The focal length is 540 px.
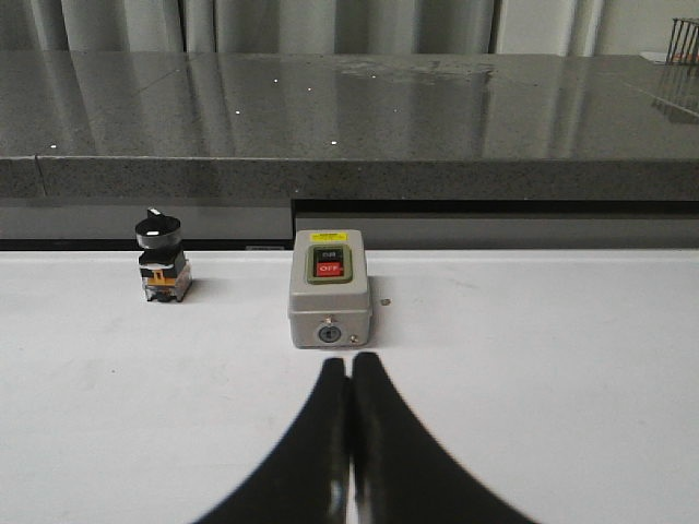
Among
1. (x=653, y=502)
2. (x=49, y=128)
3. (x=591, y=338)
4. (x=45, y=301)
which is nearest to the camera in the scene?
(x=653, y=502)

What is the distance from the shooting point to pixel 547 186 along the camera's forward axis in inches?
19.27

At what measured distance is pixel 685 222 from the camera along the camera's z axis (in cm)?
52.2

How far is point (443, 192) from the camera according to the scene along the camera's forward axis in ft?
1.621

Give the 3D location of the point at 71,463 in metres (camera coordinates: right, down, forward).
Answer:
(-0.155, 0.121, 0.307)

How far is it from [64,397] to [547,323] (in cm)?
35.2

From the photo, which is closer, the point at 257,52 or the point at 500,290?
the point at 500,290

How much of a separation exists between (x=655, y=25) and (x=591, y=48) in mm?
125

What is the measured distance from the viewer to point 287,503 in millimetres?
64

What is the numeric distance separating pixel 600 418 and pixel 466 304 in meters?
0.140

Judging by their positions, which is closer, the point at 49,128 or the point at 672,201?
the point at 672,201

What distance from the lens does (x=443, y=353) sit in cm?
39.4

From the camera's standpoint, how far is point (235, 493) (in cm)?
6.7

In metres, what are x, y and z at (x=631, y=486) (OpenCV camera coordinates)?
(0.156, 0.129, 0.296)

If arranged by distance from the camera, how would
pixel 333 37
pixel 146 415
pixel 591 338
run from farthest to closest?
pixel 333 37, pixel 591 338, pixel 146 415

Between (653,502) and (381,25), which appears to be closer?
(653,502)

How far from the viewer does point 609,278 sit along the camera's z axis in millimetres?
489

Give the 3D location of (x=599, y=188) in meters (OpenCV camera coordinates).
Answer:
(0.229, -0.055, 0.490)

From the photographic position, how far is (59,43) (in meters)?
1.058

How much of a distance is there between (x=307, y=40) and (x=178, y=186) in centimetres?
70.5

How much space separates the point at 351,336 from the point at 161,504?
163 mm

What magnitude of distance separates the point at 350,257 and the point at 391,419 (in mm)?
331

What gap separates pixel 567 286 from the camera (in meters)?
0.477
